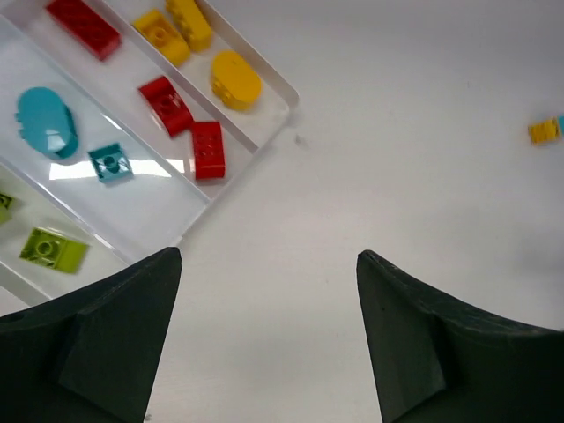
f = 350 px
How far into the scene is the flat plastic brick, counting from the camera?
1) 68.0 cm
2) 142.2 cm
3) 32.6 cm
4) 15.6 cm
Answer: 3
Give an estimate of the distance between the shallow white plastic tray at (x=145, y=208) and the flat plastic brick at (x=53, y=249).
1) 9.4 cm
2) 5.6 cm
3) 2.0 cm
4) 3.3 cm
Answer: 1
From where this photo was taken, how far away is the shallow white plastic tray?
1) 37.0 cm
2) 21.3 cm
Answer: 1
